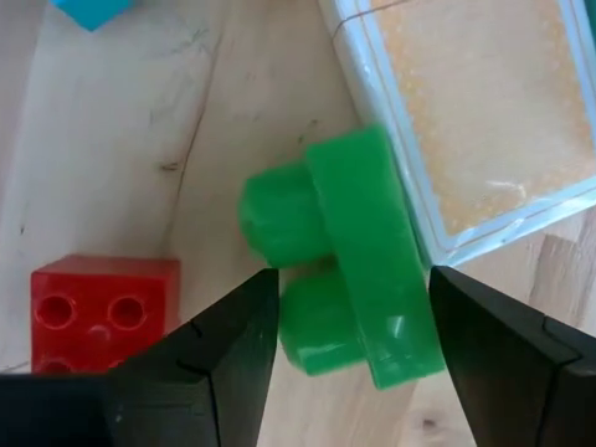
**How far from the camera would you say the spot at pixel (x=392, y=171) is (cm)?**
9.4

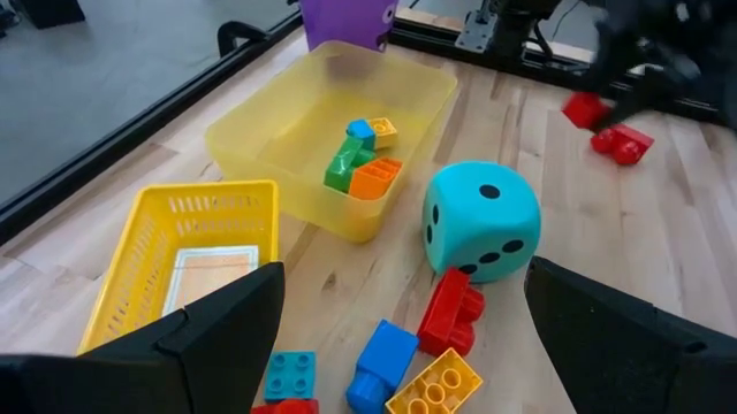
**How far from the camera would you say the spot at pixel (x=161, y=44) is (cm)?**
246.8

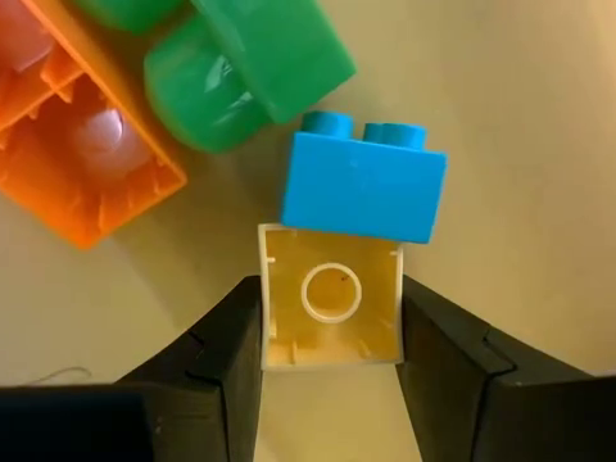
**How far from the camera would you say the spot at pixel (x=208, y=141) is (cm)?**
9.1

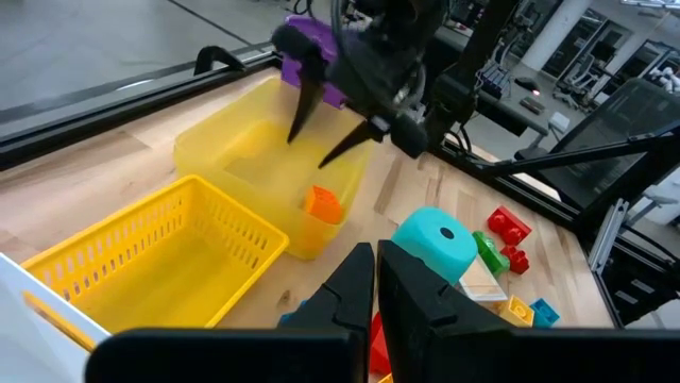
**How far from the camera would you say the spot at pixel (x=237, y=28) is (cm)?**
348.7

